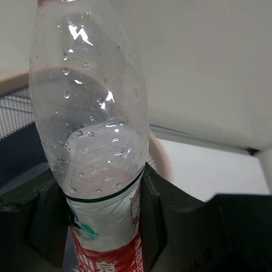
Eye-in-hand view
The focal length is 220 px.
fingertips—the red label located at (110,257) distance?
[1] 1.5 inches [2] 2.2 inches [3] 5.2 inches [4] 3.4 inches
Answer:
[2] 2.2 inches
